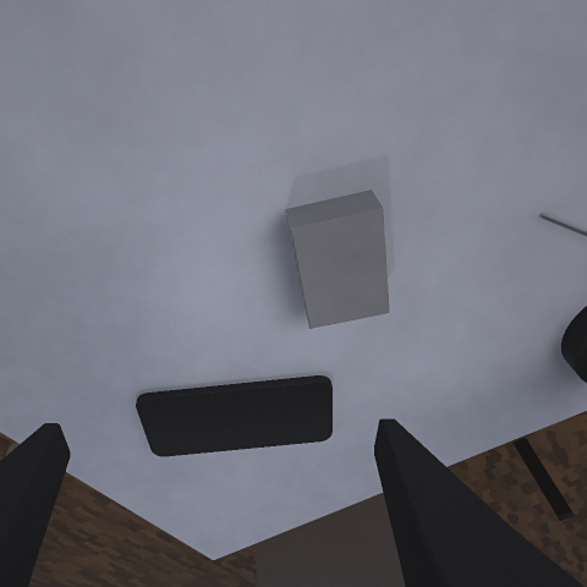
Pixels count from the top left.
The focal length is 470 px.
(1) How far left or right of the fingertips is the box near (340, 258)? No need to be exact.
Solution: Right 62 millimeters.
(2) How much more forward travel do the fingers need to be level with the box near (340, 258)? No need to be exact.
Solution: 161 millimeters.
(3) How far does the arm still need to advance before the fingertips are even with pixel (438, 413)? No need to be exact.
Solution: 195 millimeters.
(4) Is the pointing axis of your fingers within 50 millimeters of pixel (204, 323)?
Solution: No.
